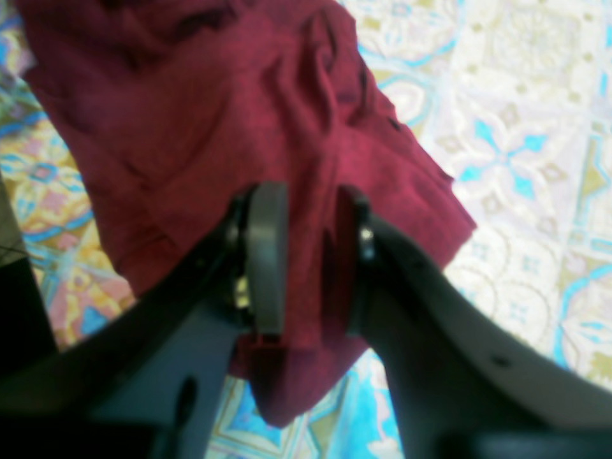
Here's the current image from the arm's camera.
the spot at pixel (262,301) z-depth (cm) = 10
the spot at pixel (478,106) z-depth (cm) = 22
the spot at pixel (579,174) z-depth (cm) = 21
the spot at pixel (324,433) z-depth (cm) = 18
